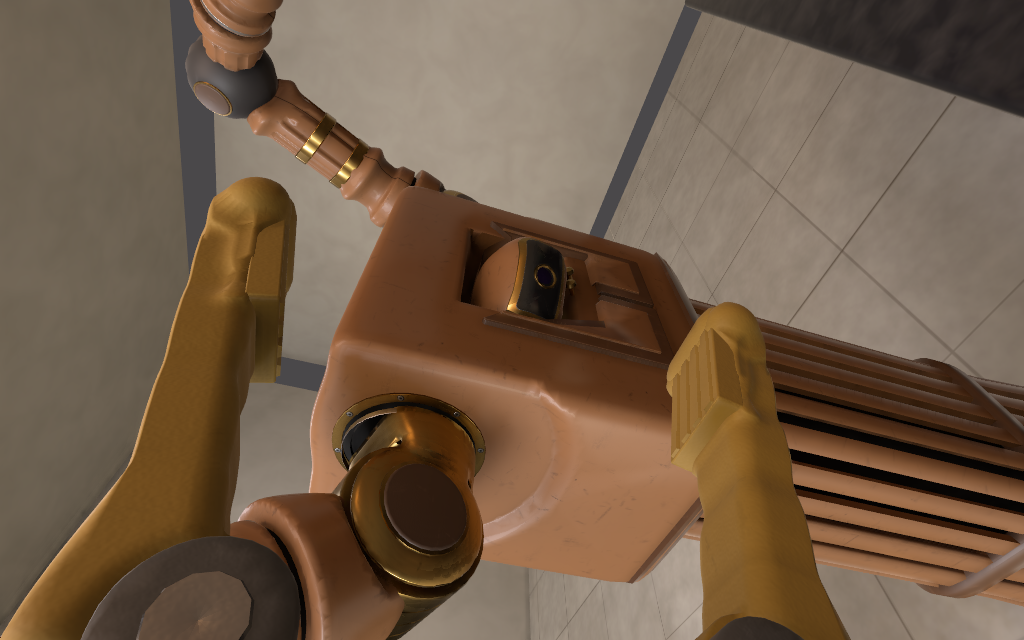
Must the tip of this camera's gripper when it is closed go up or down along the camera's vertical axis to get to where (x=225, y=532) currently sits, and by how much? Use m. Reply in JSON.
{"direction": "down", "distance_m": 0.033}

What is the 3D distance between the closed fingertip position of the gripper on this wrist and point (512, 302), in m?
0.318

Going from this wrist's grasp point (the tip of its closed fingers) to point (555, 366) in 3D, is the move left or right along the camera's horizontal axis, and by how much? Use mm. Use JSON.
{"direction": "right", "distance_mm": 37}

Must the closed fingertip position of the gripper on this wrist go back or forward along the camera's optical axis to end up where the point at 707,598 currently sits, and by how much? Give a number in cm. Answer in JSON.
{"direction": "back", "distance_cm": 4.9}

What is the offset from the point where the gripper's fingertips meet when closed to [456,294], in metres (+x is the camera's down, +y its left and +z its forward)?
(-0.015, 0.046, 0.321)

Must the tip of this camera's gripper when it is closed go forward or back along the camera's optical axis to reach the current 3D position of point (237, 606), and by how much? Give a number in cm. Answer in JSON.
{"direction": "back", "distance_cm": 8.5}

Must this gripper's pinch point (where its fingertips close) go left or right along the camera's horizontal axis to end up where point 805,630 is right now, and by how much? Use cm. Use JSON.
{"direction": "right", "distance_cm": 4.2}

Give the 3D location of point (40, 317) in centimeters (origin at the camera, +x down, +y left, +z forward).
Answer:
(-1.4, 254.5, 283.5)

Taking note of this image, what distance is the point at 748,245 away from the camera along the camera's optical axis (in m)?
2.341

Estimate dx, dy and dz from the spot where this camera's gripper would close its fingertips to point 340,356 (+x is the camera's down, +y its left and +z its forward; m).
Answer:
(0.034, 0.121, 0.244)

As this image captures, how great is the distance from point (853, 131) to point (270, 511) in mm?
2215

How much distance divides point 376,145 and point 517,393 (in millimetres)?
4493

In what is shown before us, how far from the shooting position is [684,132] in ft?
10.904

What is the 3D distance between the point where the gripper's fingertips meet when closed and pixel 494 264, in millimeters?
362

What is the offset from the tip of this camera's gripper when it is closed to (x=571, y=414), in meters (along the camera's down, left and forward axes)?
(0.079, -0.048, 0.264)

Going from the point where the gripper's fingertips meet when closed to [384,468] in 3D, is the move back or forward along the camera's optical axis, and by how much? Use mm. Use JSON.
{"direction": "forward", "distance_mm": 209}

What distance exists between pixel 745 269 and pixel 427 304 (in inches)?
86.46

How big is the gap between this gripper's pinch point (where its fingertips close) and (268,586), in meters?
0.092

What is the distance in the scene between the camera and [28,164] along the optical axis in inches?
99.05

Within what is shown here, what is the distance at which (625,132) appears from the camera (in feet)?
14.432
